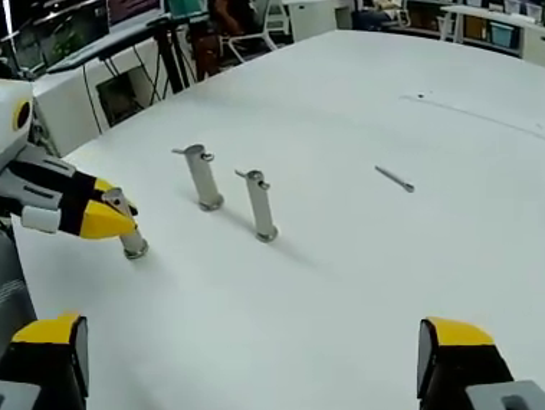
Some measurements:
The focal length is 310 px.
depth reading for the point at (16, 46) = 328 centimetres
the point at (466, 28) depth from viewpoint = 339 centimetres
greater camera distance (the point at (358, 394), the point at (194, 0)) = the point at (194, 0)
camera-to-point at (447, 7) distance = 209 centimetres
